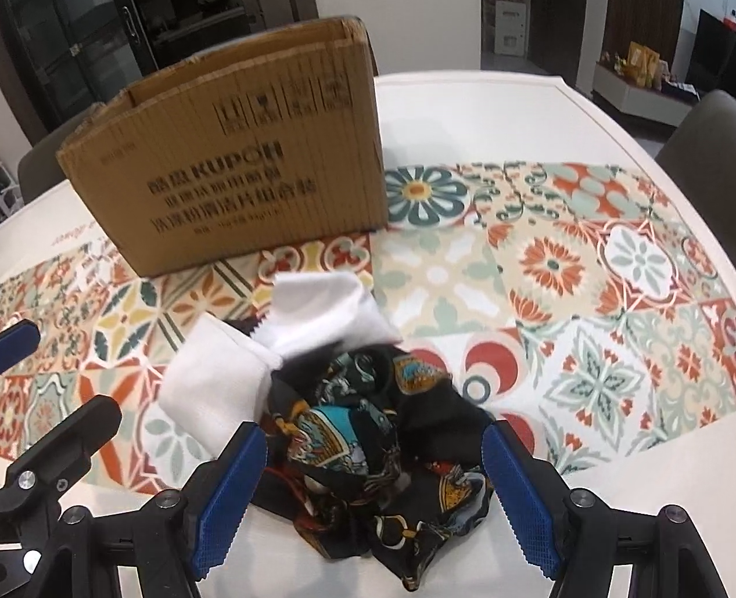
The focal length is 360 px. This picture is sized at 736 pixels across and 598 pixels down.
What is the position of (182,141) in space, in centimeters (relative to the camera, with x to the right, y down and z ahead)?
(-11.8, -10.3, 19.1)

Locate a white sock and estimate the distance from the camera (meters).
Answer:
(229,377), 0.188 meters

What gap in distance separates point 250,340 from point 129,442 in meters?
0.125

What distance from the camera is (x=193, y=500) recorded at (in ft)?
0.231

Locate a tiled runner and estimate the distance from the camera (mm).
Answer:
(571, 278), 235 mm

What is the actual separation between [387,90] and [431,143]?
182 mm

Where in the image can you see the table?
(695, 507)

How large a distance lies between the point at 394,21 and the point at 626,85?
144.9 centimetres

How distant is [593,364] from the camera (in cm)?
19.4

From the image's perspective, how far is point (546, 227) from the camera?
0.267 meters

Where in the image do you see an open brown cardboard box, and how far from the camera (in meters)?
(240, 179), 0.224 meters

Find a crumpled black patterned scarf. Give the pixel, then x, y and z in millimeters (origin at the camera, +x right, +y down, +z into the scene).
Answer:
[380, 442], at (5, 56, 133)

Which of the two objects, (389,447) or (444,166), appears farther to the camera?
(444,166)

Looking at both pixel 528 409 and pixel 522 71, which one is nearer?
pixel 528 409

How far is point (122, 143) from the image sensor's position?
0.589 feet

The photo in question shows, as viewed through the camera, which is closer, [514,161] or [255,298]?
[255,298]

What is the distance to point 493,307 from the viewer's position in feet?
0.748

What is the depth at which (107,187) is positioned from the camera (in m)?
0.203

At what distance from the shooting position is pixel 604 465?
15.7 cm

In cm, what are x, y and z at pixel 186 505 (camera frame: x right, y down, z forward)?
(-4.5, 4.9, 6.8)

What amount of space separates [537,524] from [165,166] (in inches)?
10.50

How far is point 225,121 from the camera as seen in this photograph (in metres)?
0.187
